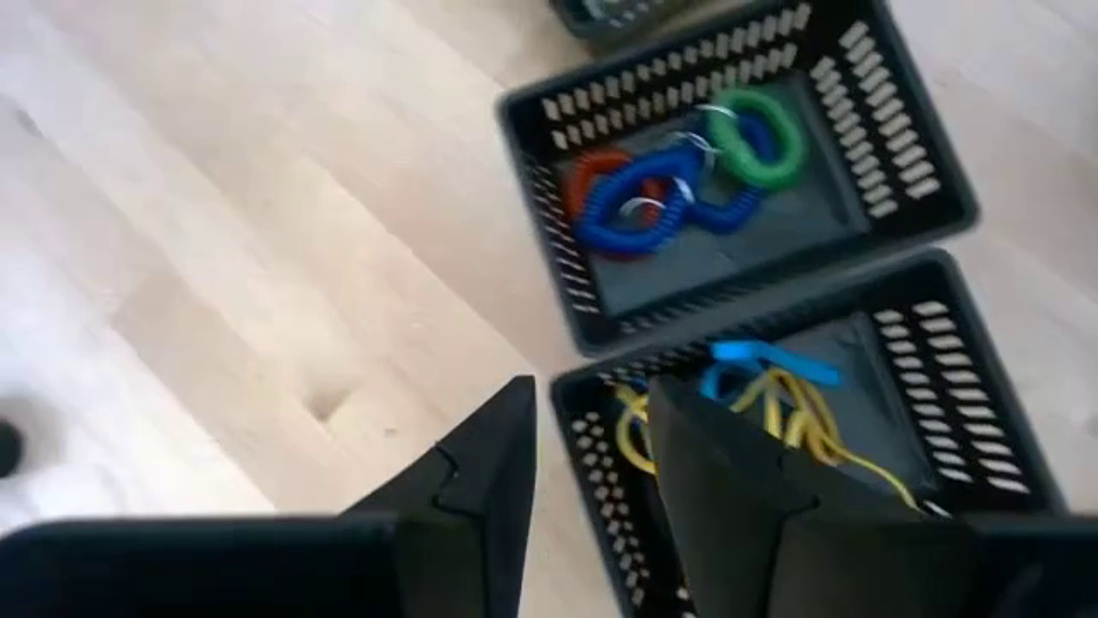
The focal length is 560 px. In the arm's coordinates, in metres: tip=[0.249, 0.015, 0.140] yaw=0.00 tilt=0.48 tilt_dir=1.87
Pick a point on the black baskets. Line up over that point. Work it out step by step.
Black baskets: at (721, 189)
Where the gripper would land: (618, 380)
Gap right in the picture ≈ 0.048 m
Gap up in the picture ≈ 0.088 m
Picture right, in the arm's axes = (cos(yaw), sin(yaw)) = (cos(0.00), sin(0.00)) = (1.000, 0.000)
Picture up, in the arm's axes = (-sin(yaw), cos(yaw)) = (0.000, 1.000)
Move = gap right * picture right + gap up * picture up = 0.048 * (1.000, 0.000) + 0.088 * (0.000, 1.000) = (0.048, 0.088) m
New position = tip + move = (0.249, 0.015) + (0.048, 0.088) = (0.297, 0.103) m
Length of the move = sqrt(0.048^2 + 0.088^2) = 0.100 m
Lined up before the move (within 0.02 m)? 0.100 >= 0.02, so no
